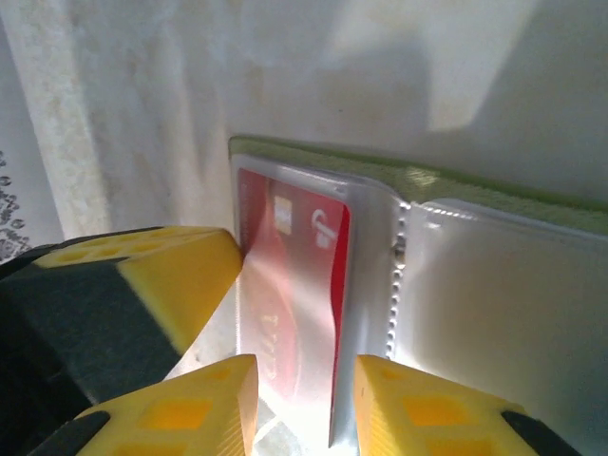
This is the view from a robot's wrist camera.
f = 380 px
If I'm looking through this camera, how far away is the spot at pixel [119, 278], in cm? 10.9 centimetres
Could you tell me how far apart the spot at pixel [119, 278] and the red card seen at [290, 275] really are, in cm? 5.2 centimetres
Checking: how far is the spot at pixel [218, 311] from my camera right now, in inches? 7.6 inches
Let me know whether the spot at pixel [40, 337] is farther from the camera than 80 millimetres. yep
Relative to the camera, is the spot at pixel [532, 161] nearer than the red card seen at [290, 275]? yep
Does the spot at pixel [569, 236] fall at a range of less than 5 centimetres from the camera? nope
